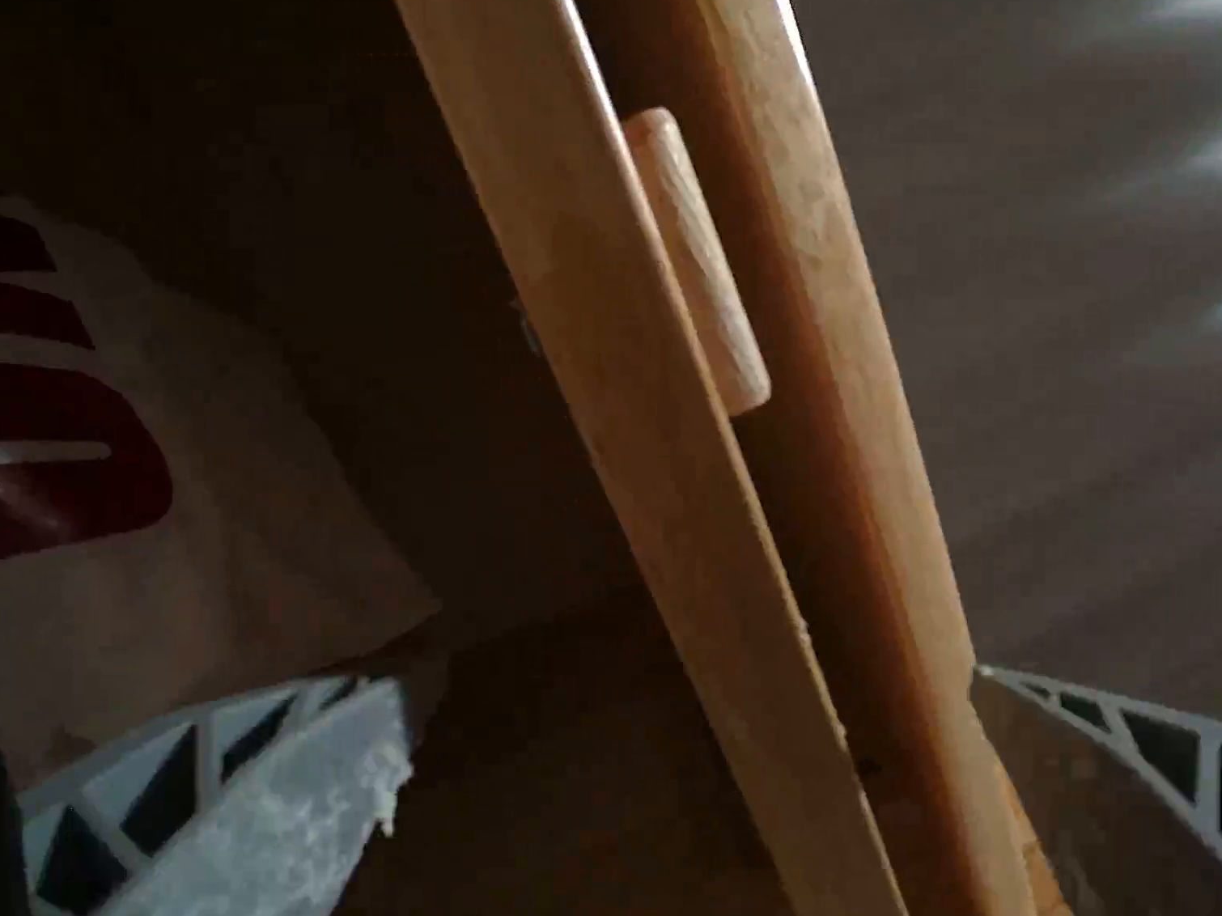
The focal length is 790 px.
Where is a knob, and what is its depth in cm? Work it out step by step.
Position in the image: (698, 256)
Edge pixels: (644, 111), (752, 409)
Span in pixels = sqrt((752 - 644)^2 + (409 - 111)^2) = 317 px
Real span: about 4.0 cm
Distance from the camera = focal length * real span / span in pixels = 790 * 4.0 / 317 = 10.0 cm
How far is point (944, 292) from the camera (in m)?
1.03
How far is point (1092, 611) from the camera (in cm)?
116.3
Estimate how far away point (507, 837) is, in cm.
28.3
